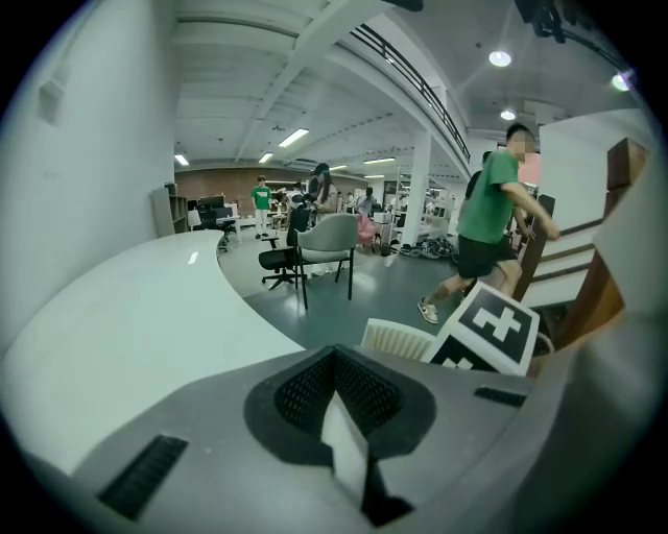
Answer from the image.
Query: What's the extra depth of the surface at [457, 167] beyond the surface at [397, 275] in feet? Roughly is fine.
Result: 5
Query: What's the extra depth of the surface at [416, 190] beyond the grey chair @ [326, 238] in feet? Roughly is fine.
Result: 5
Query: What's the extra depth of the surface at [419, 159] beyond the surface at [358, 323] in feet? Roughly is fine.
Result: 4
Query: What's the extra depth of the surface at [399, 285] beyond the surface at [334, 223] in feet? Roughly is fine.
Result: 3
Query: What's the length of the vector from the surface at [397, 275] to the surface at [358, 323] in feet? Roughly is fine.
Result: 4
